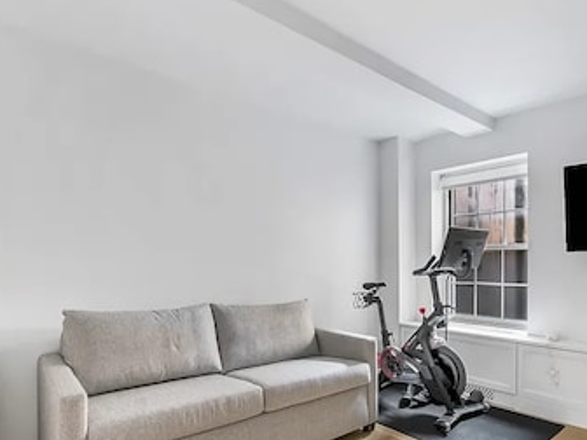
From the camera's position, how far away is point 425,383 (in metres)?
3.06

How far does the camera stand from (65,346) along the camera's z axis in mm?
2551

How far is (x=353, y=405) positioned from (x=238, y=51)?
2297 mm

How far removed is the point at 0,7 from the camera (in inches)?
105

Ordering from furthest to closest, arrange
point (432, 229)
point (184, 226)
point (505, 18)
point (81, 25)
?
point (432, 229)
point (184, 226)
point (81, 25)
point (505, 18)

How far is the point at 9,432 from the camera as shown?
8.69 ft

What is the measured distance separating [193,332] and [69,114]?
1476 millimetres

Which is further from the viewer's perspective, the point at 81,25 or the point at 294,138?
the point at 294,138

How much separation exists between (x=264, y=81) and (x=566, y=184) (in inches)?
88.9

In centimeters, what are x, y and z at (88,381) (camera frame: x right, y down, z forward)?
(-102, 86, 246)

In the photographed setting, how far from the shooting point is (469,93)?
3150 mm

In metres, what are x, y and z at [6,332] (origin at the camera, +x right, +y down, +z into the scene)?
(-1.50, 0.64, 2.72)

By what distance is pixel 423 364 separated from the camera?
3.06 meters

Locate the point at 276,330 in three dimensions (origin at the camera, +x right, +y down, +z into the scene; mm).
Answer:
(-87, 804, 3107)

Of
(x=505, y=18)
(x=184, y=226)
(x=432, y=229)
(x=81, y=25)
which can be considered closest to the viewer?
(x=505, y=18)

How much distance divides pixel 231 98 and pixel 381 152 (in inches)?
63.6

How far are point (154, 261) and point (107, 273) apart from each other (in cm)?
28

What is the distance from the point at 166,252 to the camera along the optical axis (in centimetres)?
320

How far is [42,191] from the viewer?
2.88 meters

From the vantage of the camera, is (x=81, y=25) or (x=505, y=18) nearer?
(x=505, y=18)

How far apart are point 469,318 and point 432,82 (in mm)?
2173

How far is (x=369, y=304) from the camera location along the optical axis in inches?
150

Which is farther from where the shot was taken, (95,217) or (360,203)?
(360,203)
